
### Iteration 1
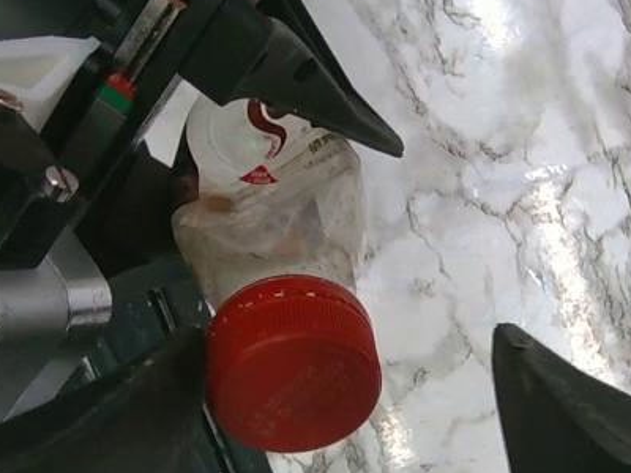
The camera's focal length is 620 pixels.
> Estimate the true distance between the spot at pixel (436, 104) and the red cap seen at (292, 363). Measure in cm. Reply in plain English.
They're about 26.5cm apart.
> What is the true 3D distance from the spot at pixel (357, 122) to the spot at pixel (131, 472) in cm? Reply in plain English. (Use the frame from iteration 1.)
Roughly 13.5cm.

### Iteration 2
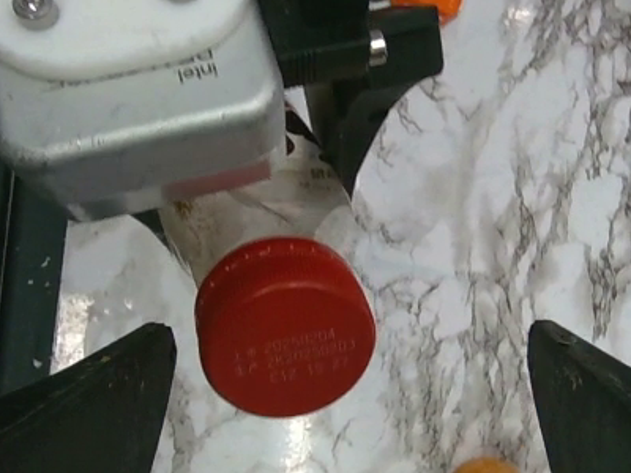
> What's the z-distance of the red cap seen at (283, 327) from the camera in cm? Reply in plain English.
Somewhere near 13.3cm.
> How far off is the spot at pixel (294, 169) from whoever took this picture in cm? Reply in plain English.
I'd say 21.6cm.
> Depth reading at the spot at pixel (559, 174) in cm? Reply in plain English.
It's about 43.8cm away.
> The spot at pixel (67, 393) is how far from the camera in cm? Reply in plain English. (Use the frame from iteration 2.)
Somewhere near 10.4cm.

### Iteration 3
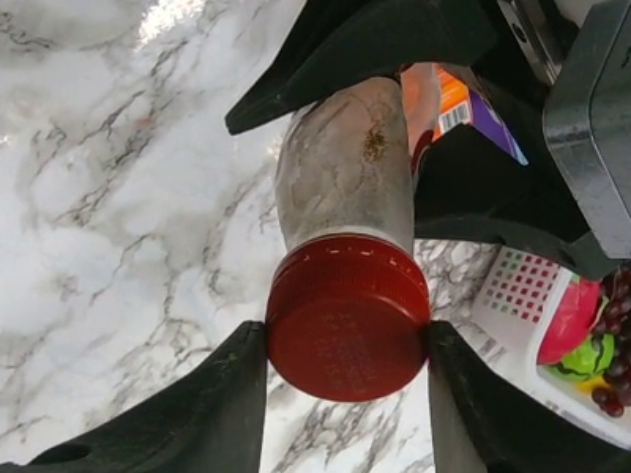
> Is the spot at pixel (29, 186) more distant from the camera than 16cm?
yes
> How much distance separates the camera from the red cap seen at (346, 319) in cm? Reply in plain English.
Somewhere near 13.7cm.
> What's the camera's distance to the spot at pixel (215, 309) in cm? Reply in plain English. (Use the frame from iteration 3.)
Its depth is about 43.6cm.
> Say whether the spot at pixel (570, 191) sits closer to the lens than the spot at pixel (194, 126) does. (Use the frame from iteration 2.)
no
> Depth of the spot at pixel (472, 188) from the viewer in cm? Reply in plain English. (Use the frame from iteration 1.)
I'd estimate 36.9cm.
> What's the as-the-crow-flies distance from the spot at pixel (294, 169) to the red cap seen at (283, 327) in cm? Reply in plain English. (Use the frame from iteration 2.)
It's about 9.3cm.
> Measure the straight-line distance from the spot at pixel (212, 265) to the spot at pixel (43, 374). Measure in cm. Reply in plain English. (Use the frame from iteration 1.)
Estimated: 7.5cm.
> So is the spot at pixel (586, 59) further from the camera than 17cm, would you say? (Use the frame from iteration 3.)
no
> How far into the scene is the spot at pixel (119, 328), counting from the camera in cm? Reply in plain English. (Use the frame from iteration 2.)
About 40.7cm from the camera.
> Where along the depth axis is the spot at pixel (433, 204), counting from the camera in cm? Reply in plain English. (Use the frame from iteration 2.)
About 42.8cm.
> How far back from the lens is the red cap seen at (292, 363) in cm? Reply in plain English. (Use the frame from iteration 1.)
Looks like 13.1cm.
